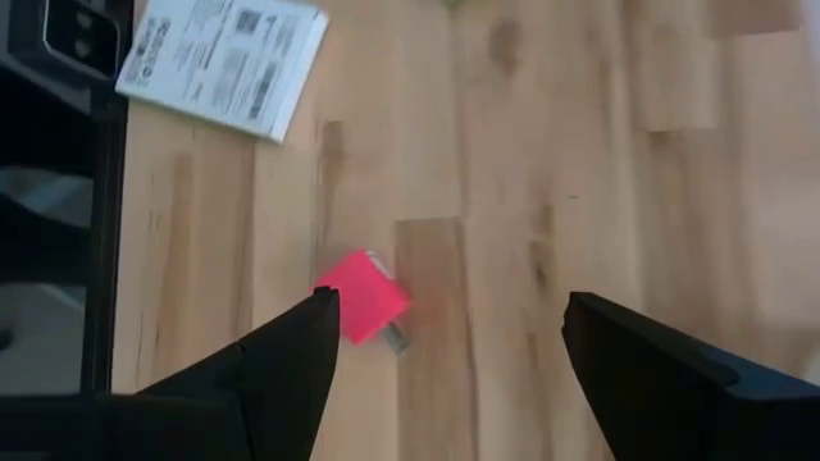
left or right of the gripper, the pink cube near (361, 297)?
Left.
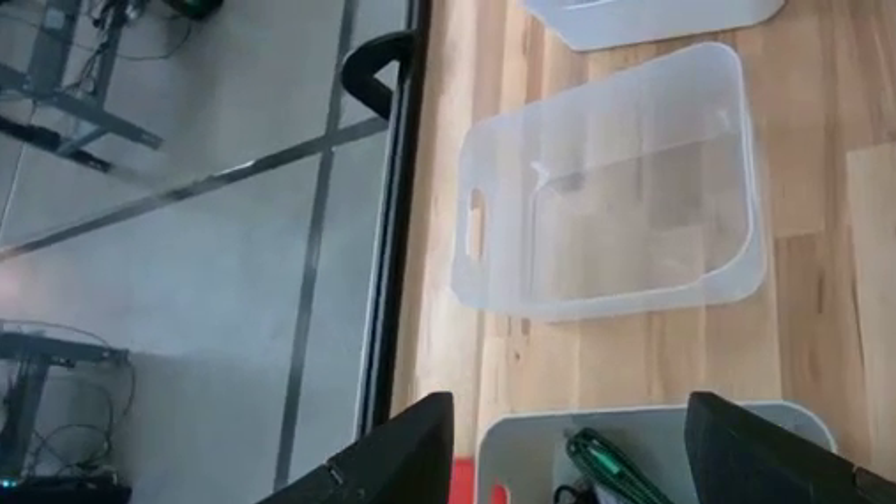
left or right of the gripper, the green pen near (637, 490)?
Right.
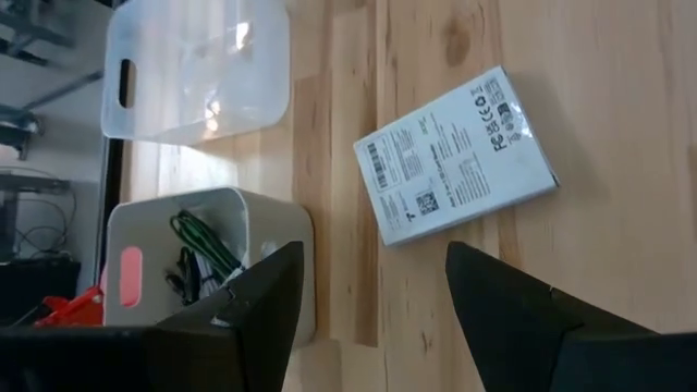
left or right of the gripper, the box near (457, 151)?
Right.
